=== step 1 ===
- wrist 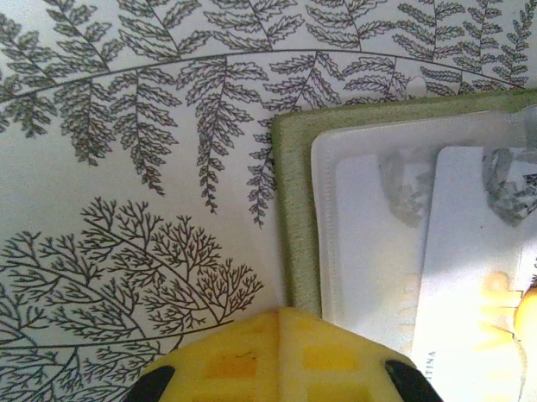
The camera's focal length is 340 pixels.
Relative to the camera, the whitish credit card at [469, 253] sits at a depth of 10 centimetres.
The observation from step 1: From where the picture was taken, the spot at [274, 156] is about 8 centimetres away.
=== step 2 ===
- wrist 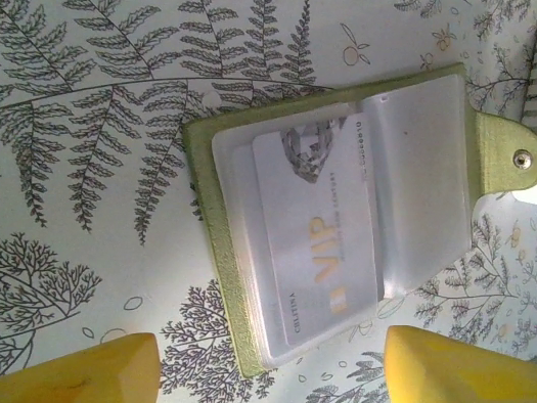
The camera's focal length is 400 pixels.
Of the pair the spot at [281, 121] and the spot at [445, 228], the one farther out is the spot at [445, 228].
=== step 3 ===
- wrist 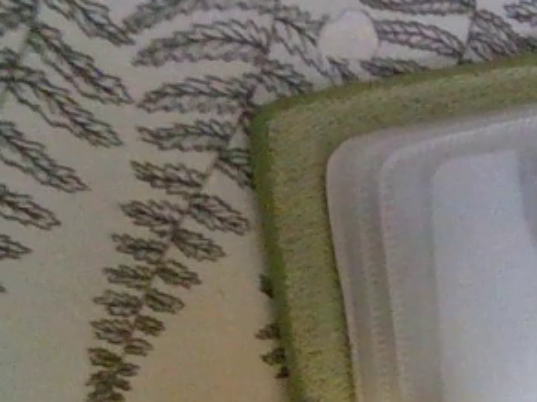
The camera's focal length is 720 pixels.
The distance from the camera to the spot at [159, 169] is 8 centimetres.
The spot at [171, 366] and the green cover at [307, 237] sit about 2 centimetres from each other.
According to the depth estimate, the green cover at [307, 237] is 8 centimetres from the camera.
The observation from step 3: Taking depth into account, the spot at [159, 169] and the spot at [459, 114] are 4 centimetres apart.
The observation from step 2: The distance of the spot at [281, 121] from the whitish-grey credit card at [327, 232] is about 5 centimetres.
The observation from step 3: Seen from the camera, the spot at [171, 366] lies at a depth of 9 centimetres.
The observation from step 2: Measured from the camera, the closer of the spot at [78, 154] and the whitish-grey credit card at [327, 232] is the spot at [78, 154].
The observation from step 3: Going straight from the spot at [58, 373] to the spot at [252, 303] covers 2 centimetres.
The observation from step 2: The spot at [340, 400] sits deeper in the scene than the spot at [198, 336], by 5 centimetres.
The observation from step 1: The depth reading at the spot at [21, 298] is 7 centimetres.
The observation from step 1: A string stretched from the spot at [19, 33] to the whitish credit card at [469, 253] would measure 12 centimetres.
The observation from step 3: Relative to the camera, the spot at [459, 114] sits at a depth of 8 centimetres.
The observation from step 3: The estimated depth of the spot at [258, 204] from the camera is 8 centimetres.
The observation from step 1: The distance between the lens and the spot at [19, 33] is 6 centimetres.
